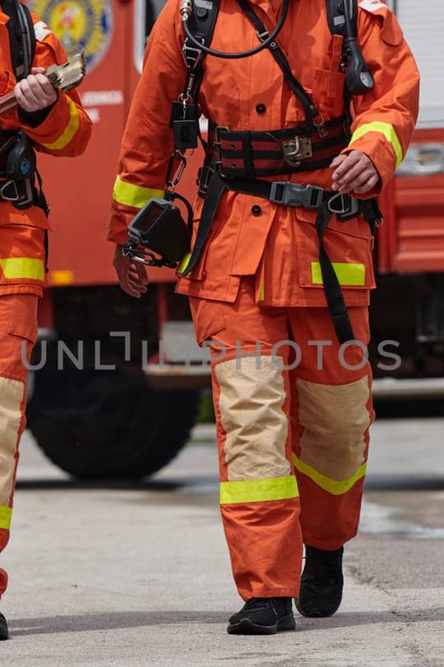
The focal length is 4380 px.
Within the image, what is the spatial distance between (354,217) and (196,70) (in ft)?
1.84

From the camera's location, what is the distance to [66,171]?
20.8m

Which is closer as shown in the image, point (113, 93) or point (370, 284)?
point (370, 284)

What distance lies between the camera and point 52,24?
20.9m

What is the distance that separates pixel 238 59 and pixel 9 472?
3.99 feet

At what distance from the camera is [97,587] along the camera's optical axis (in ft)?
44.1

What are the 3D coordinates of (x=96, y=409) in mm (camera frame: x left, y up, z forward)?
(653, -399, 22887)

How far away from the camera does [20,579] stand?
45.8 ft

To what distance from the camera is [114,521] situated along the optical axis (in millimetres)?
18105

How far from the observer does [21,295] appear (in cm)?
1126

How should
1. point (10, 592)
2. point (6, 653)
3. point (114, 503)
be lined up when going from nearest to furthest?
point (6, 653)
point (10, 592)
point (114, 503)

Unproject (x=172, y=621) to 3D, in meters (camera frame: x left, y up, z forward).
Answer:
(0.13, -0.76, 11.62)

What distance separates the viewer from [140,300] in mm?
21125

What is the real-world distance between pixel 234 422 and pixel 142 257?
811 mm

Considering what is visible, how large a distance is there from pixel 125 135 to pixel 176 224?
14.3 inches

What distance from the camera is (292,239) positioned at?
1111cm

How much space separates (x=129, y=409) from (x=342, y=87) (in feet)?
38.3

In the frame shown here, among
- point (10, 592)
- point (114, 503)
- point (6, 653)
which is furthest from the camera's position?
point (114, 503)

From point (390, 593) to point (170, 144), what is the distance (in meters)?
1.66

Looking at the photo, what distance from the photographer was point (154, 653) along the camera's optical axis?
1028 centimetres

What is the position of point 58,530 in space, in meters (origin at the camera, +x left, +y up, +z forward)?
(0.65, -0.78, 17.40)

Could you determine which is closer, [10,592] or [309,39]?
[309,39]

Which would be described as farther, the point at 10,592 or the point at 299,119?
the point at 10,592
